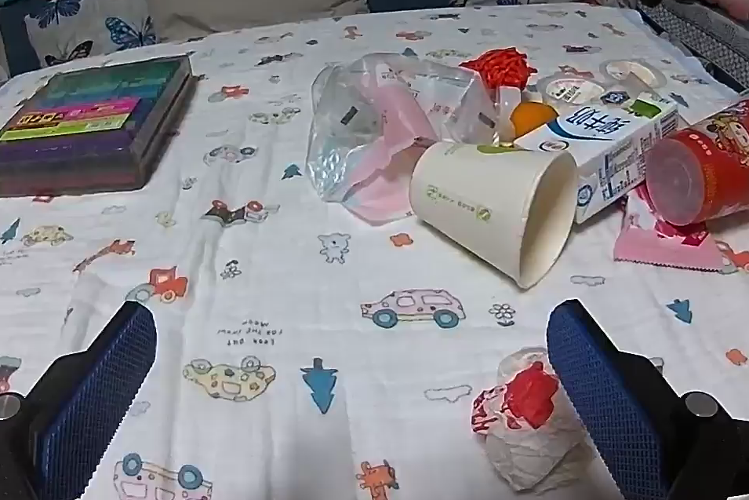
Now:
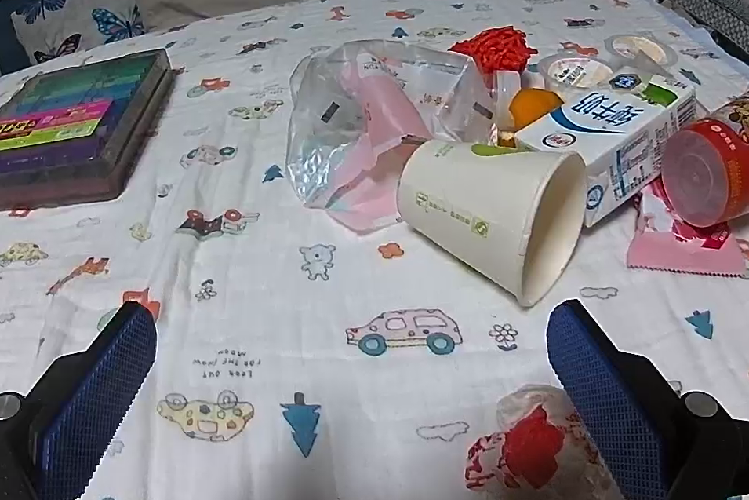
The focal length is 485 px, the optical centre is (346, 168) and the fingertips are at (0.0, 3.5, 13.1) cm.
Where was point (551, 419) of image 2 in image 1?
[547, 370]
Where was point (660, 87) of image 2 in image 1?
[647, 103]
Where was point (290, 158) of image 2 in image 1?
[311, 156]
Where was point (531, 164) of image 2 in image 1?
[528, 160]
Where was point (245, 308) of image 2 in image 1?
[266, 286]
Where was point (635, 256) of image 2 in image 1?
[621, 250]
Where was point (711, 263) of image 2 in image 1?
[691, 258]
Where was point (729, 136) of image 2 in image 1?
[705, 144]
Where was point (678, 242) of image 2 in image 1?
[660, 239]
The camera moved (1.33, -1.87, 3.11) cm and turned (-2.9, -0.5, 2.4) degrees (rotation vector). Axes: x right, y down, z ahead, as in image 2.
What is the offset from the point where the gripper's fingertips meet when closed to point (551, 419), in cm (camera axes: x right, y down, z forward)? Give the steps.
Same point in image 1: (547, 370)
Lens distortion: too large to triangulate
Depth by eye: about 14.0 cm
Right of the camera: about 7.1 cm
Down from the camera: about 8.7 cm
From the fingertips = (right, down, depth) - fingertips = (7.1, 8.7, 14.0) - (0.0, 3.5, 13.1) = (7.1, 5.2, 0.9) cm
Between the fingers? no
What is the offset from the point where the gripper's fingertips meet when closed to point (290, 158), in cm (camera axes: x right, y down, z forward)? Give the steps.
Same point in image 1: (311, 156)
Lens distortion: small
Corrected for the turn = (311, 156) rotated by (2.9, 0.5, -2.4) degrees = (314, 133)
Shift in y = 133 - 158 = -25 px
Pixels from centre = 133 - 168 = -35 px
Depth = (focal length * move down - pixels from centre * move ahead) / shift = (485 * (-1.87) - (-35) * 3.11) / (-25) = (-906.95 - (-108.85)) / (-25) = -798.1 / (-25) = 31.9 cm
Right of the camera = (x - centre x) * depth / focal length = (290 - 346) * 31.9 / 485 = -3.7 cm
Down from the camera = (y - centre y) * depth / focal length = (158 - 168) * 31.9 / 485 = -0.7 cm
From the fingertips = (right, down, depth) - fingertips = (-3.7, -0.7, 31.9) - (0.0, 3.5, 13.1) = (-3.7, -4.2, 18.8) cm
Between the fingers? no
